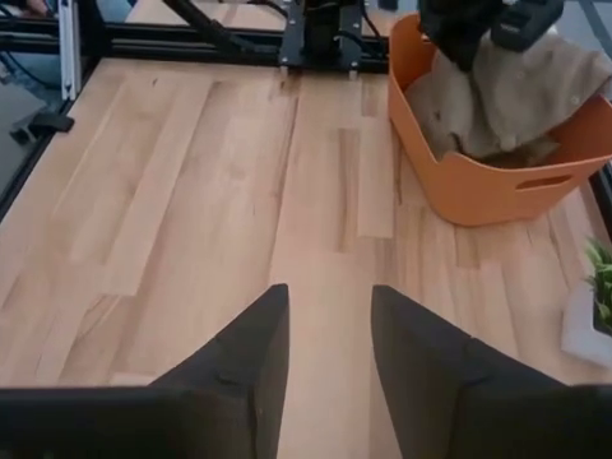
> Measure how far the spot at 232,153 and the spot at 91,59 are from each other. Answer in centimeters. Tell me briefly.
As the crow flies, the spot at 232,153 to the spot at 91,59 is 32.6cm.
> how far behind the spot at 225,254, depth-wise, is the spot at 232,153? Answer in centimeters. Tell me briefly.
From the camera, the spot at 232,153 is more distant than the spot at 225,254 by 9.0cm.
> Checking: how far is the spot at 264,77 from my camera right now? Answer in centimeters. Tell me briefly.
In camera coordinates, the spot at 264,77 has a depth of 65.2cm.
